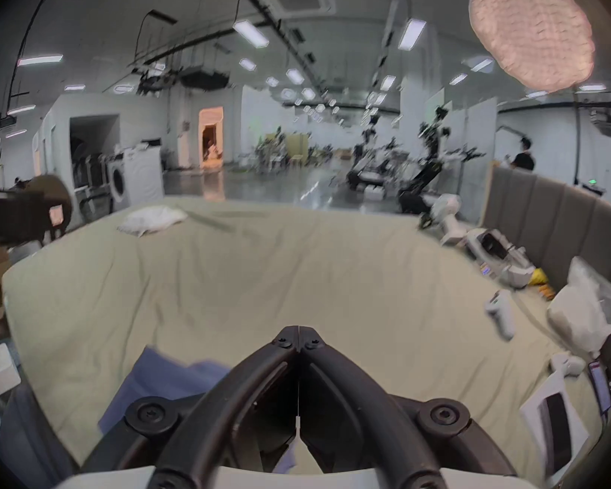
Farther one, pixel <434, 81> or pixel <134, 362>? Reply in plain English. It's pixel <434, 81>.
how about pixel <337, 83>, is it farther than 10 m from the camera
Yes or no? no
Estimate the distance between the camera and pixel <351, 89>. Reply in plain English. Roughly 5.68 m from the viewpoint.
20 m: is pixel <312, 148> farther than that from the camera? Yes or no? no
How far back from the lens is pixel <302, 163>? Reply in plain English. Its depth is about 6.62 m.
Quick check: how far is pixel <134, 362> from pixel <302, 163>? Reply in plain English. Approximately 7.00 m.
